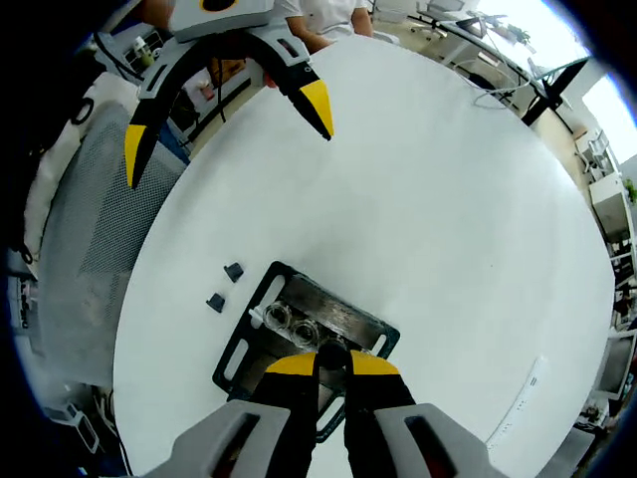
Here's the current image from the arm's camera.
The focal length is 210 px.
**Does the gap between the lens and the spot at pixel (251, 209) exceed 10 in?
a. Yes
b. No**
b

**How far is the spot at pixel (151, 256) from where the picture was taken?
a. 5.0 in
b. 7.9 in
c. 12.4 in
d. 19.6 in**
b

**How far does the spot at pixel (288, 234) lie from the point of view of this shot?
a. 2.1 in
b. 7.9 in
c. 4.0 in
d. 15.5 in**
b

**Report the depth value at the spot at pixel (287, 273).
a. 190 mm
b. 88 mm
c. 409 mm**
a

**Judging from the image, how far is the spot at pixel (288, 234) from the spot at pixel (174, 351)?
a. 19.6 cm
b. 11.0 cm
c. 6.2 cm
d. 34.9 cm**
a

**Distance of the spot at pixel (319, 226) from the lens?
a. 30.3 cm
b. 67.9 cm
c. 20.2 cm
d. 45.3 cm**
c

